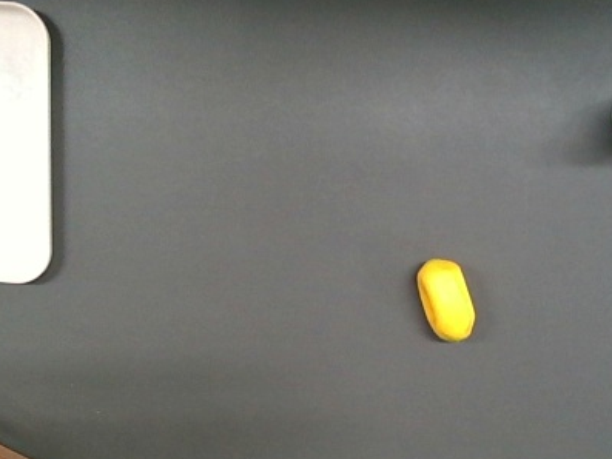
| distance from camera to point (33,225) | 0.60m |
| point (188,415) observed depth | 0.61m |
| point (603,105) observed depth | 0.56m |
